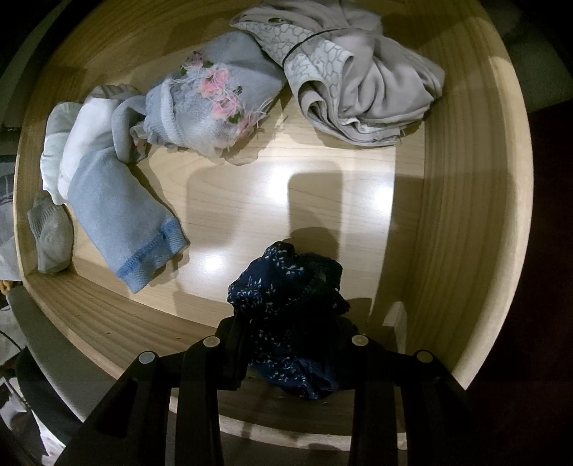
Q1. Let me know whether the wooden drawer seen at <447, 215> is farther from the camera than 6 cm.
a. Yes
b. No
A1. a

Q2. What's the depth to the surface at <214, 266>?
a. 11.7 cm
b. 21.1 cm
c. 38.1 cm
A2. b

Q3. Where along the depth axis is the surface at <333, 253>, counting from the camera?
a. 18.8 cm
b. 27.0 cm
A3. a

Q4. How far does the surface at <363, 196> lie from the point of view of this shot?
a. 17.4 cm
b. 12.1 cm
A4. a

Q5. Please determine how far apart the surface at <102, 263> and the wooden drawer seen at <447, 215> are.
a. 80.3 cm
b. 322.2 cm
c. 160.9 cm
d. 40.1 cm
A5. d

Q6. Compute the depth of the surface at <212, 245> in camera coordinates.
a. 4.5 cm
b. 2.1 cm
c. 20.7 cm
d. 9.7 cm
A6. c

